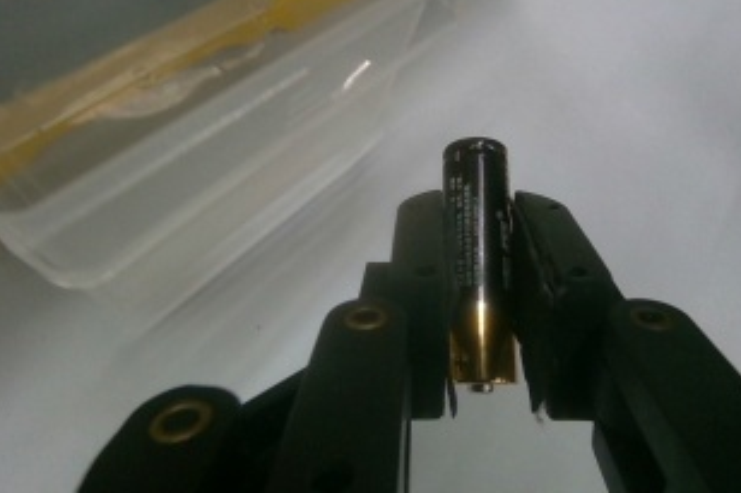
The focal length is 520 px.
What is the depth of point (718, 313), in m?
0.245
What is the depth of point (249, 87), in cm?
10.6
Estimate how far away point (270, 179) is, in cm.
21.1
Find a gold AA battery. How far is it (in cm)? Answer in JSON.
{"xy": [475, 179], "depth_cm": 9.5}
